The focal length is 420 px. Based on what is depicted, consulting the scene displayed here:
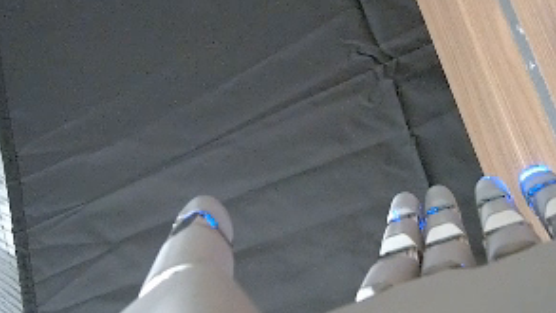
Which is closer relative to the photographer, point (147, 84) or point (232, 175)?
point (232, 175)

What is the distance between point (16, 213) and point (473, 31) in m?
0.896

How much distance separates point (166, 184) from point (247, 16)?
0.314 meters

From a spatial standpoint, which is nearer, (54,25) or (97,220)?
(97,220)

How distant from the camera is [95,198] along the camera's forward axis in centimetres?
84.2

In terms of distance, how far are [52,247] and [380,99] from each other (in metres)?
0.668

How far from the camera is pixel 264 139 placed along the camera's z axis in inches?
28.64

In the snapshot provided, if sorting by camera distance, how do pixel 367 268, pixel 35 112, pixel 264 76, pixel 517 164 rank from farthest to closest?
pixel 35 112
pixel 264 76
pixel 367 268
pixel 517 164

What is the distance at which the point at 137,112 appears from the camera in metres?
0.831

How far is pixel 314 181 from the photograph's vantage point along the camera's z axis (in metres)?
0.688

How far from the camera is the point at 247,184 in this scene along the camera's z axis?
0.734 metres

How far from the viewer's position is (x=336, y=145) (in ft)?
2.218

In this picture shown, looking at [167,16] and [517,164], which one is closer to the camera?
[517,164]

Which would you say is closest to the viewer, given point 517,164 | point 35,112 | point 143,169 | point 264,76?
point 517,164

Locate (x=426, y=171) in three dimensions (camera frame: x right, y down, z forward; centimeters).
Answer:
(22.6, 2.1, 61.2)

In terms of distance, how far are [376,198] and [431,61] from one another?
21.1 centimetres

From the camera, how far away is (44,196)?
884mm

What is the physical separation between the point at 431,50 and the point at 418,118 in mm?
98

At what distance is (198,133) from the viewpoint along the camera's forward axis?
77.7 centimetres

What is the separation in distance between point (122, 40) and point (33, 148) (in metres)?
0.274

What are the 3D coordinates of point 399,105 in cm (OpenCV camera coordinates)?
(19.1, -7.3, 63.6)

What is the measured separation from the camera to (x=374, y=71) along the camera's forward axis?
657mm

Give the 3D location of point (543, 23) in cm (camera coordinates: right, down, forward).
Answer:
(15.5, -7.1, 22.9)
